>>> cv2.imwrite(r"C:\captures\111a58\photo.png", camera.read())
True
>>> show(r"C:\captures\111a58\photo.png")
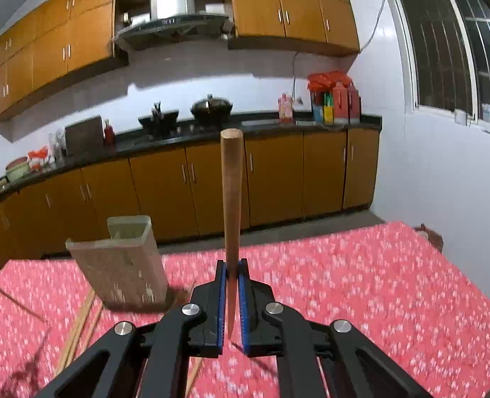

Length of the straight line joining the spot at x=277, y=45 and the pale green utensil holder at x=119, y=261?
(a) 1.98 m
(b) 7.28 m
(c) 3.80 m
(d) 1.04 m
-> (a) 1.98 m
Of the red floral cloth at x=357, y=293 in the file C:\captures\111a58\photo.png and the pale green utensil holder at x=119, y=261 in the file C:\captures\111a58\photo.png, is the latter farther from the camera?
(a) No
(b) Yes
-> (a) No
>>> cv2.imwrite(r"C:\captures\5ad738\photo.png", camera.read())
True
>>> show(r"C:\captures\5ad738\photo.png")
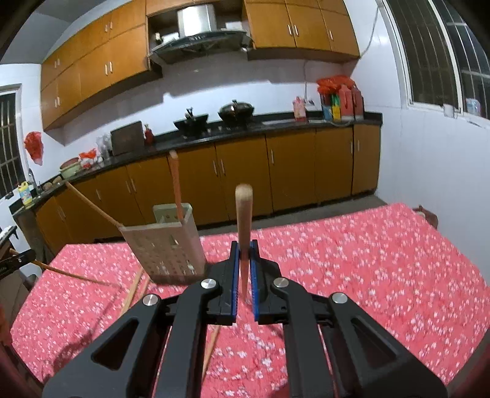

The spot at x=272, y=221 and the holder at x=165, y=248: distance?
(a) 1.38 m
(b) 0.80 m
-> (a) 1.38 m
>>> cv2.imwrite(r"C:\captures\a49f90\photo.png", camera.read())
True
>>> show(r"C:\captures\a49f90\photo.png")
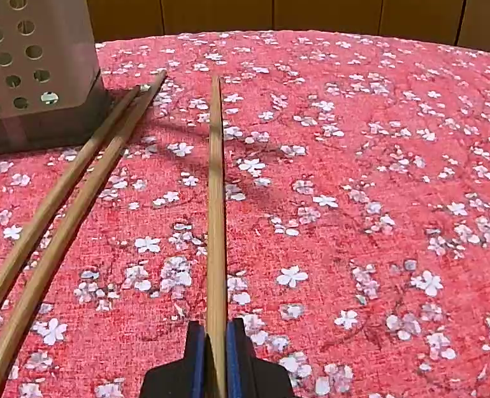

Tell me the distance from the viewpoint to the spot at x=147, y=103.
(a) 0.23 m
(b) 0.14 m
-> (a) 0.23 m
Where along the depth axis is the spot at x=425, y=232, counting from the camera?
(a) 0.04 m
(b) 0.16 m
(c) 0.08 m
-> (b) 0.16 m
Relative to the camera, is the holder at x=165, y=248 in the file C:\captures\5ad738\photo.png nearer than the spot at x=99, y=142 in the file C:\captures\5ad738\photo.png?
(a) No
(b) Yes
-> (b) Yes
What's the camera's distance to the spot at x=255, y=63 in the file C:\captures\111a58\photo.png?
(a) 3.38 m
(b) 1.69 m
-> (b) 1.69 m
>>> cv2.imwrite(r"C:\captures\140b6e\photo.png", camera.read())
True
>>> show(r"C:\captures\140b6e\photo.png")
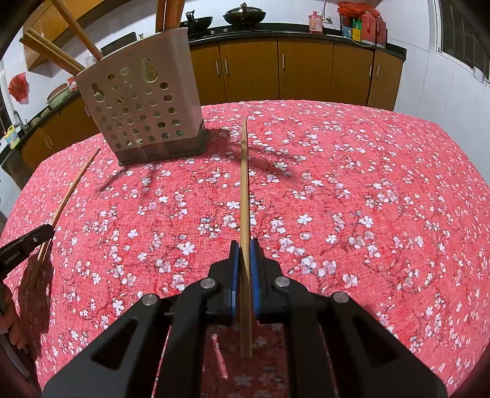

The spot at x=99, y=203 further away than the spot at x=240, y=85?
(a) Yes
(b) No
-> (b) No
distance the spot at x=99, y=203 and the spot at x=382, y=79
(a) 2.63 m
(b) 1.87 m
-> (b) 1.87 m
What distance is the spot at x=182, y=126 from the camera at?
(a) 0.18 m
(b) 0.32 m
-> (a) 0.18 m
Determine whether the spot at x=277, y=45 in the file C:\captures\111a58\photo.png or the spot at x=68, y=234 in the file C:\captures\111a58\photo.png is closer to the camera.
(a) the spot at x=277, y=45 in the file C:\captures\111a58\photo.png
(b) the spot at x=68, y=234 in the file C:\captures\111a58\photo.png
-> (b) the spot at x=68, y=234 in the file C:\captures\111a58\photo.png
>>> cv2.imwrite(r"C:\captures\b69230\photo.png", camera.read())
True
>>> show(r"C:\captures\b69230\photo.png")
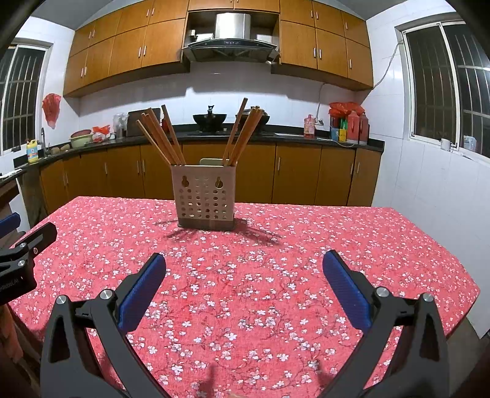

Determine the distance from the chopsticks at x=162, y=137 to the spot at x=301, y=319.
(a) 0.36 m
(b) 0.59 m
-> (a) 0.36 m
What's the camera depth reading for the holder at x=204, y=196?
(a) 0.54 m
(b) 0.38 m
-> (b) 0.38 m
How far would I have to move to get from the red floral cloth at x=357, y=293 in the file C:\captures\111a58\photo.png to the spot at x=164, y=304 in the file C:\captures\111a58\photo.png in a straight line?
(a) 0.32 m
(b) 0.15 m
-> (a) 0.32 m
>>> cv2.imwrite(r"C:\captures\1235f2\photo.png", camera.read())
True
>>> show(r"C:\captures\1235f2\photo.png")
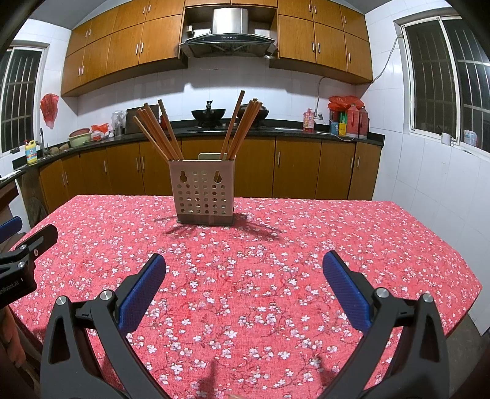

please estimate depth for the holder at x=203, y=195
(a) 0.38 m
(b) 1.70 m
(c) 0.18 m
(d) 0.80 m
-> (a) 0.38 m
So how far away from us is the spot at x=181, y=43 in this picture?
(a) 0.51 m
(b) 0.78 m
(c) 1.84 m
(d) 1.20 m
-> (d) 1.20 m
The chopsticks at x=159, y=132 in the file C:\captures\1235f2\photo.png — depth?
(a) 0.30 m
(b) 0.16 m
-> (a) 0.30 m
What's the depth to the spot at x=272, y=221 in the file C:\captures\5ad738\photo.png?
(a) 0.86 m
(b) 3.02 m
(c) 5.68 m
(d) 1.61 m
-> (d) 1.61 m
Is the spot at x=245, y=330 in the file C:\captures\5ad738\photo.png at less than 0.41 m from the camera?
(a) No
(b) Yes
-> (b) Yes
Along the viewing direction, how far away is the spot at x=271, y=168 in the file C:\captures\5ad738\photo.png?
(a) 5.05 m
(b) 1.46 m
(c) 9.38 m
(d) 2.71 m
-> (b) 1.46 m
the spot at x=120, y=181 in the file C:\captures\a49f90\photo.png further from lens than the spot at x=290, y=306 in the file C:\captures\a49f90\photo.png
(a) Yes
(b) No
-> (a) Yes
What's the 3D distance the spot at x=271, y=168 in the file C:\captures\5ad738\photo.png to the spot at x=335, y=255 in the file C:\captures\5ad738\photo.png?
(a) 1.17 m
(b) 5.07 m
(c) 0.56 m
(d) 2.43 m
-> (a) 1.17 m
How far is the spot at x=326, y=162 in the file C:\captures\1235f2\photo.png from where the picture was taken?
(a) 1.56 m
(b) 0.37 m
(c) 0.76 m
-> (a) 1.56 m
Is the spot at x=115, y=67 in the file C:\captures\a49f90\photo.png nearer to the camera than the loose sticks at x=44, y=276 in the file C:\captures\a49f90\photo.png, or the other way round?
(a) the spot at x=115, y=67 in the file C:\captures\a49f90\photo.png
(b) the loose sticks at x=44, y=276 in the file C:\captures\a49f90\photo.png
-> (b) the loose sticks at x=44, y=276 in the file C:\captures\a49f90\photo.png
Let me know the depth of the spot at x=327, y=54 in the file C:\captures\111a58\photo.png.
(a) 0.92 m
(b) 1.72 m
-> (b) 1.72 m
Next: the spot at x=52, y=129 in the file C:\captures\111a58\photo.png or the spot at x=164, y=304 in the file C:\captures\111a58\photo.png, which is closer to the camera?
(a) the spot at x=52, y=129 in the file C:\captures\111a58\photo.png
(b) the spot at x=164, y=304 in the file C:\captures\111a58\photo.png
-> (b) the spot at x=164, y=304 in the file C:\captures\111a58\photo.png
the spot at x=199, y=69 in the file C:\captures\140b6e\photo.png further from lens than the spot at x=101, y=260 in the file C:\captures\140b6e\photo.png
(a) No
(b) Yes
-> (b) Yes
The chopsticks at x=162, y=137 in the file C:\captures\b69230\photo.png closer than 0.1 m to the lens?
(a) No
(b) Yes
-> (a) No
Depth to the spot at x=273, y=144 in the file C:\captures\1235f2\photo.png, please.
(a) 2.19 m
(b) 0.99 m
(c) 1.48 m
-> (c) 1.48 m
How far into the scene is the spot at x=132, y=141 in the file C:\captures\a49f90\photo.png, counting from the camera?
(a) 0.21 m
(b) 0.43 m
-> (a) 0.21 m
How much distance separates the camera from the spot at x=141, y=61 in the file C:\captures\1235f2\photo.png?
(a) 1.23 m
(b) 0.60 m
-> (a) 1.23 m
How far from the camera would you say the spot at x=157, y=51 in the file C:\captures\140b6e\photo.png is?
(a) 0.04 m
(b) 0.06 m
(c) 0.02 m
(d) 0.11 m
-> (d) 0.11 m
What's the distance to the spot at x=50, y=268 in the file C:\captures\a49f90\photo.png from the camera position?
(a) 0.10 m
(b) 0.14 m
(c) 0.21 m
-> (b) 0.14 m
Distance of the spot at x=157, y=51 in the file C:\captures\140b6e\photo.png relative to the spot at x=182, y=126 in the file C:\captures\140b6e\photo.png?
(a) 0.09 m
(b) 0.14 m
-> (a) 0.09 m
